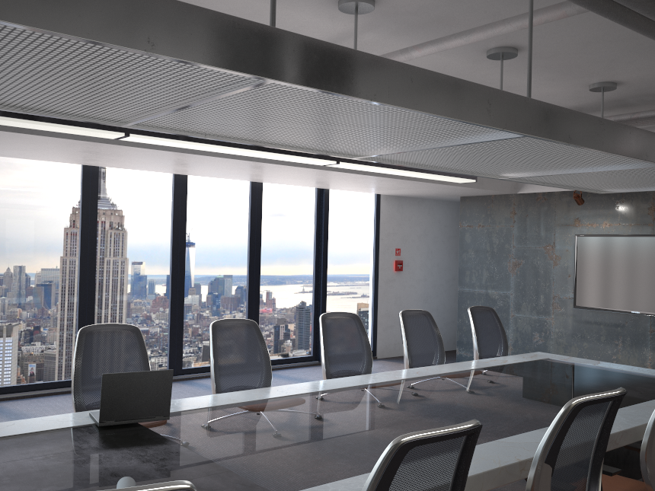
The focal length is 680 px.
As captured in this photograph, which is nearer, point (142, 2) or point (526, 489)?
point (142, 2)

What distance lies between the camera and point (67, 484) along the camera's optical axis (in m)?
2.58

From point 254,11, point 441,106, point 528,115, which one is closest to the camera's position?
point 441,106

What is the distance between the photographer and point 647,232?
8271mm

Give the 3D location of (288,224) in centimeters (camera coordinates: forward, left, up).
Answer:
(949, 55, 30)

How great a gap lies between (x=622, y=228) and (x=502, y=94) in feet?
19.3

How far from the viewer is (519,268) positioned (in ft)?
31.5

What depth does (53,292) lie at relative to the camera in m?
7.39

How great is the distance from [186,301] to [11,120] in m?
4.47

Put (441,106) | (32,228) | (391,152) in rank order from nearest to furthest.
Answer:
(441,106)
(391,152)
(32,228)

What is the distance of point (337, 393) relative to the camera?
441 centimetres

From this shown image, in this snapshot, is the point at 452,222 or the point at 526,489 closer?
the point at 526,489

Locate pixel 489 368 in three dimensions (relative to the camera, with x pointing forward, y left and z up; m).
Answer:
(5.53, -1.31, -1.00)

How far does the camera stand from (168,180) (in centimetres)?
828

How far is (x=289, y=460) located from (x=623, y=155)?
271 cm

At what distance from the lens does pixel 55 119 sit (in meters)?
4.44

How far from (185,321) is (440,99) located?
20.0 ft

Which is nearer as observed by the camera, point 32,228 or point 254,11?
point 254,11

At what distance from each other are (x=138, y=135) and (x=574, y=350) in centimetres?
654

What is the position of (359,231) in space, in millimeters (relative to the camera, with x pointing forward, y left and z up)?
(10298, -490, 221)

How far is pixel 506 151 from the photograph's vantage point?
13.7ft

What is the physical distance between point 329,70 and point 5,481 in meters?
2.03

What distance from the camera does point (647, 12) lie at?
10.2 feet
